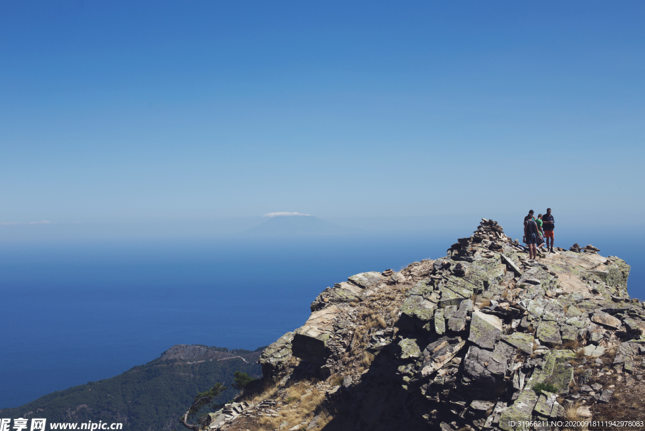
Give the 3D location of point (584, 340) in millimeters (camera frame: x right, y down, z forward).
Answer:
(9973, 4761, 13898)

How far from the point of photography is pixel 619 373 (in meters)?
12.5

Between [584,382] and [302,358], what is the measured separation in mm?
16417

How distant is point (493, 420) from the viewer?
11.9 m

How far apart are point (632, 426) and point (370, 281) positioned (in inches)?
798

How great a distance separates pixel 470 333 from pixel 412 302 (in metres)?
4.33

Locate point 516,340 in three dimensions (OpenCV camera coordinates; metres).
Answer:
(7.41, 4.77, 13.92)

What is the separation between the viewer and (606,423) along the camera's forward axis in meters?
11.0

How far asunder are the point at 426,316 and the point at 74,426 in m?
76.4

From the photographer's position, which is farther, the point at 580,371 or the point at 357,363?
the point at 357,363

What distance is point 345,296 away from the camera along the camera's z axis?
2835 centimetres

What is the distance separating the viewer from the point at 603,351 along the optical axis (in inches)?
527

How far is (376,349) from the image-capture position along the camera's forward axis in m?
19.5

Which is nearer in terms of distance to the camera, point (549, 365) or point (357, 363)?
point (549, 365)

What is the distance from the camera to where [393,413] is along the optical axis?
15.8 metres

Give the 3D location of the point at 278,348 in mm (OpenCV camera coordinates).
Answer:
(-3518, 10731, 29349)

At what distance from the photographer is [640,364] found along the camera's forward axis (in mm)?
12610

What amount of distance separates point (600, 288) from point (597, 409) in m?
13.0

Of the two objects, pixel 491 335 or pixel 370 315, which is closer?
pixel 491 335

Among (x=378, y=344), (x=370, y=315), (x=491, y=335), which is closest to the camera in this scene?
(x=491, y=335)

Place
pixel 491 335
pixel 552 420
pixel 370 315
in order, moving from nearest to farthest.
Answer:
1. pixel 552 420
2. pixel 491 335
3. pixel 370 315

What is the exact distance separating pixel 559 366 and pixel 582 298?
627 centimetres

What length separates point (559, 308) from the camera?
16012 mm
